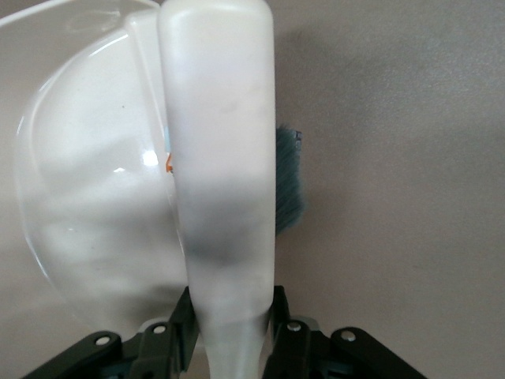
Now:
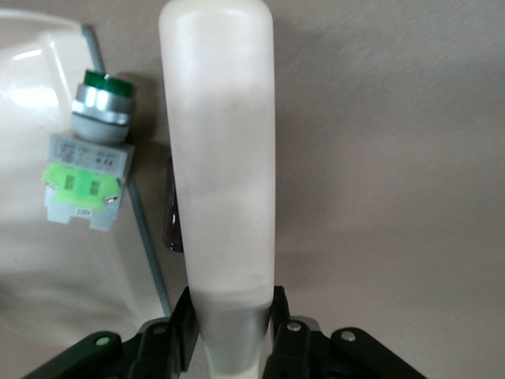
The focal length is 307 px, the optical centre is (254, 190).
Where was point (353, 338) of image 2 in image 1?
on the gripper
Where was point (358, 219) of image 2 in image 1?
[465, 178]
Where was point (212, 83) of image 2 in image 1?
moved
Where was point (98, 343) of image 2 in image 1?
on the gripper
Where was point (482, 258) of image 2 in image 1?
out of view
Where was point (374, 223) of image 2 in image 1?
[486, 181]
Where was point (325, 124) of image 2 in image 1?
[411, 76]
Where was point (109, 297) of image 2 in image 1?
hidden
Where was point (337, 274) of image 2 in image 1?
[448, 250]
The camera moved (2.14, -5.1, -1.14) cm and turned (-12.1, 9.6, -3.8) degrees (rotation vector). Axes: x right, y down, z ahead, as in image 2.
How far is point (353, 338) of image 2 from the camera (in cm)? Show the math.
Match in image 1: it moves with the camera, so can't triangulate
Estimated depth ≈ 10.6 cm
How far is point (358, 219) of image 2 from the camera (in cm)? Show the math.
Match in image 1: (465, 178)
Lens distortion: small
With the camera's turn undone = (465, 178) rotated by (12.1, -9.6, 3.8) degrees = (403, 127)
Shift in y = 127 - 219 = -92 px
Pixels from centre = 127 - 190 = -63 px
Depth = (focal length * move down - pixels from centre * move ahead) / shift = (307 * (-5.1) - (-63) * (-1.14)) / (-92) = (-1565.7 - 71.82) / (-92) = -1637.52 / (-92) = 17.8 cm
